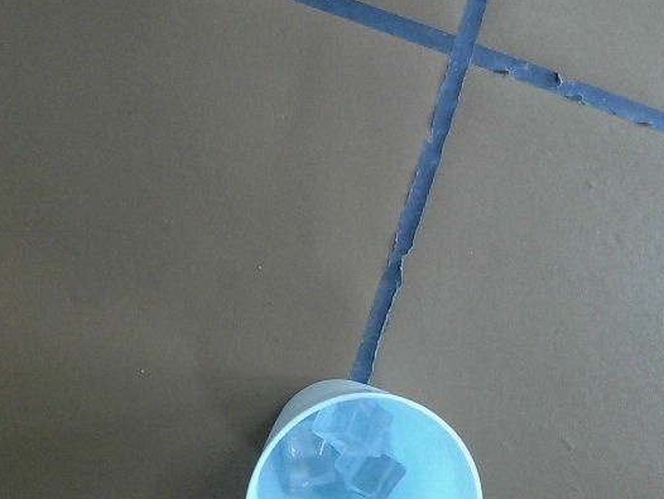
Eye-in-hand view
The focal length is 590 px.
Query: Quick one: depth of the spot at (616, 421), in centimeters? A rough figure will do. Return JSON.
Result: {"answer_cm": 29}
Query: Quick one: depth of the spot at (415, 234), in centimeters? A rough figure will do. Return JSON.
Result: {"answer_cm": 28}
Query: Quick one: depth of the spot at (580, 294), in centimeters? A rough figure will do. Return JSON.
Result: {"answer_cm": 29}
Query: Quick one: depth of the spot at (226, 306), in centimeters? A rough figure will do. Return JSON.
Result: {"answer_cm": 27}
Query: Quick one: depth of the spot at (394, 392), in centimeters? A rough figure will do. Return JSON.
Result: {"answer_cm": 27}
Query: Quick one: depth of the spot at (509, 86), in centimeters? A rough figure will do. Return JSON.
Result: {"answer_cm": 28}
